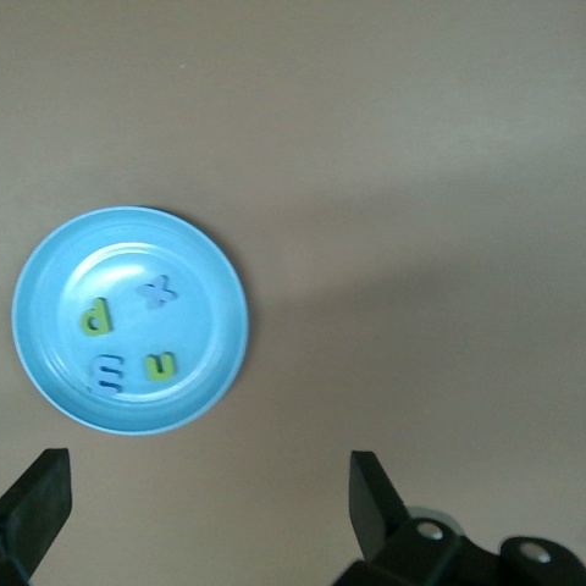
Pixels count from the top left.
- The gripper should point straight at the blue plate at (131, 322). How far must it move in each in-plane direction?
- 8.7 cm to the left; 1.7 cm up
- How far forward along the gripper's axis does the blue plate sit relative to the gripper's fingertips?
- 26.4 cm
